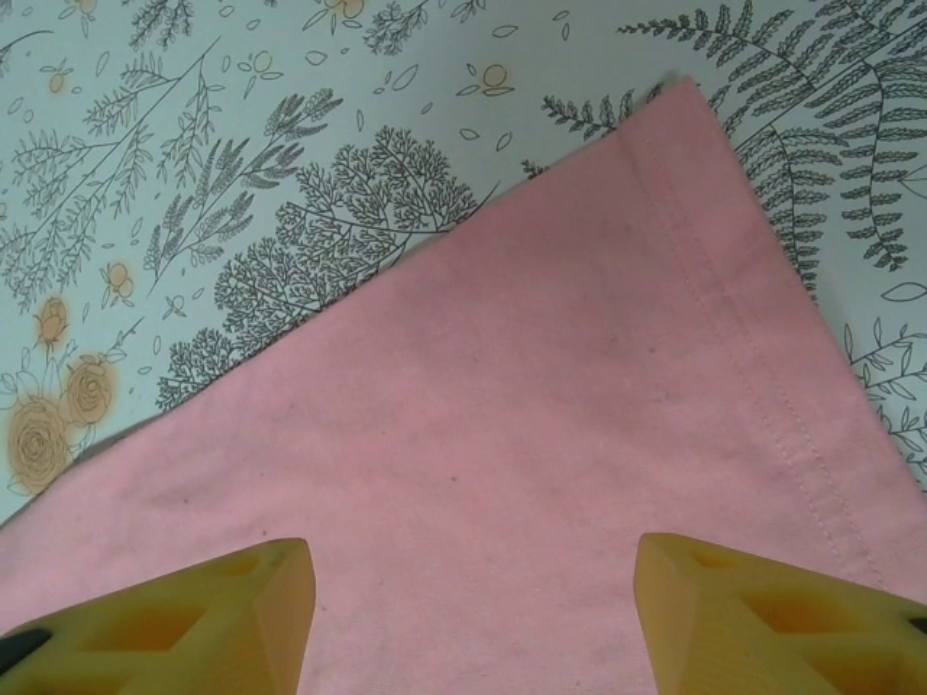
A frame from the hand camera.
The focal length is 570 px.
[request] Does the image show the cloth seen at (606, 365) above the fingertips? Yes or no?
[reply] Yes
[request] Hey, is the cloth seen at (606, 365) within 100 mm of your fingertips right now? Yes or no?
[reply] Yes
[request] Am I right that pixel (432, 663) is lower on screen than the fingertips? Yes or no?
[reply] Yes
